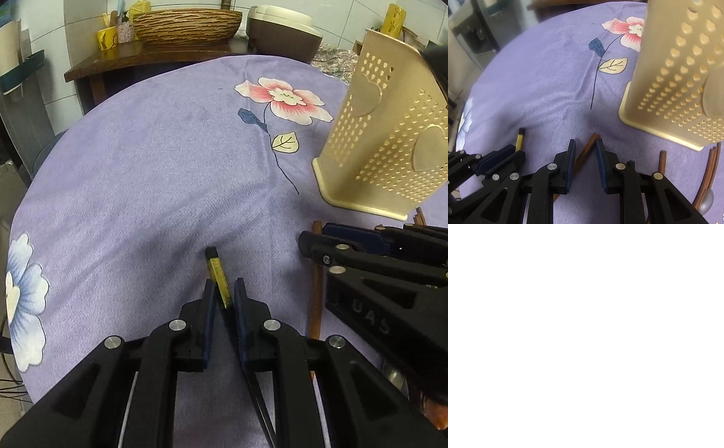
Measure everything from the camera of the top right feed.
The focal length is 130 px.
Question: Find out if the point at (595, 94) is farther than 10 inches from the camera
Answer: No

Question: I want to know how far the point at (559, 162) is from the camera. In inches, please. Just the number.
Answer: 3.4

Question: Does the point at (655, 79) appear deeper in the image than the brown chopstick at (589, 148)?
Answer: No

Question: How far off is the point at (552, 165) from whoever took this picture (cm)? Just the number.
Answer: 8.0

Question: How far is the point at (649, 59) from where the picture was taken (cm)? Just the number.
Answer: 6.4

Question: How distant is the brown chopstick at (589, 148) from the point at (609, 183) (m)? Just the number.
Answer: 0.058

